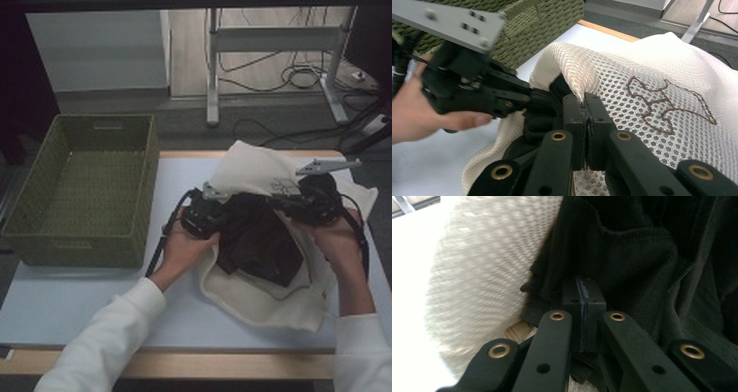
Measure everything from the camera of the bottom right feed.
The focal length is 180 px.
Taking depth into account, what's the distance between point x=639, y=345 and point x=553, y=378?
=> ~3.2 centimeters
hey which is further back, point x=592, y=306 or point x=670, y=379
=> point x=592, y=306
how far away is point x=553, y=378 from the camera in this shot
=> ~4.9 centimeters
